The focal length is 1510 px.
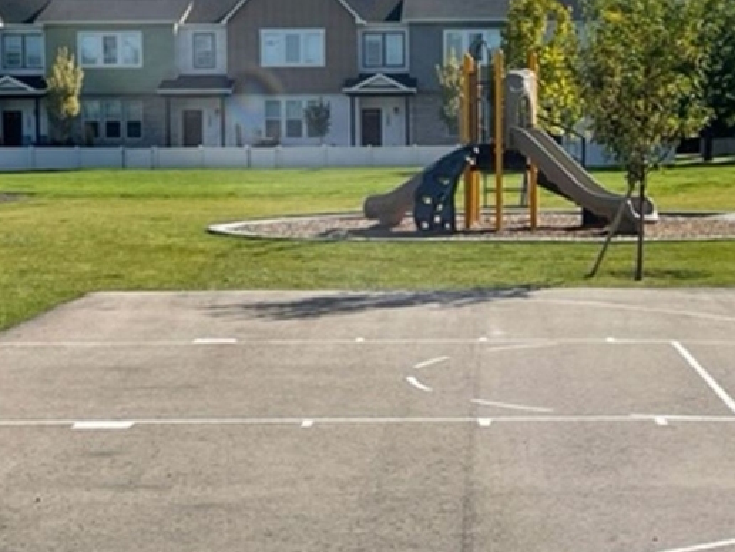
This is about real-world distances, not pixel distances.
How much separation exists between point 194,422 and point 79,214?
24453mm

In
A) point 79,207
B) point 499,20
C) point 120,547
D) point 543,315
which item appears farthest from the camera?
point 499,20

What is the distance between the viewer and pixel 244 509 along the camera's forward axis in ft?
26.7

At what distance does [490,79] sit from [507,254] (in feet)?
23.5

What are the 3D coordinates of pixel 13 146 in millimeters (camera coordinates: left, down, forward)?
(15250, -5600, 65604)

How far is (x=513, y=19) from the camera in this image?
50.9 m

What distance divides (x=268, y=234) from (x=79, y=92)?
39.6 meters

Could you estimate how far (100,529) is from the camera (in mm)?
7737

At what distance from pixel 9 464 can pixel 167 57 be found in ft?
192

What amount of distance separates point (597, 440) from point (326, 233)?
60.5ft

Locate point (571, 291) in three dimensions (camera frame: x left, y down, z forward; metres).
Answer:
(-2.51, 0.19, 18.47)

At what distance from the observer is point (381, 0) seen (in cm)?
6868

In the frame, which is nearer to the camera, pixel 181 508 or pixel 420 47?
pixel 181 508

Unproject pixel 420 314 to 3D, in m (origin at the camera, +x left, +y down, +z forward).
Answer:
(-0.58, 0.42, 16.44)

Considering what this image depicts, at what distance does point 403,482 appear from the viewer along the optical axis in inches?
343

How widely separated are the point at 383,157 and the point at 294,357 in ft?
149

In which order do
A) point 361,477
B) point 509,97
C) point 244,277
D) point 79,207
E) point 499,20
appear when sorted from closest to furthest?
point 361,477 < point 244,277 < point 509,97 < point 79,207 < point 499,20

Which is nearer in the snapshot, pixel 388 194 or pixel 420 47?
pixel 388 194

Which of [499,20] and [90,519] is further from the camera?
[499,20]

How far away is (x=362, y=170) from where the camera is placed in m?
56.2

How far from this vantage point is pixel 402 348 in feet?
45.8

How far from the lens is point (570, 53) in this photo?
35440 millimetres

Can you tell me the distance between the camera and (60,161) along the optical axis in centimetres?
6110
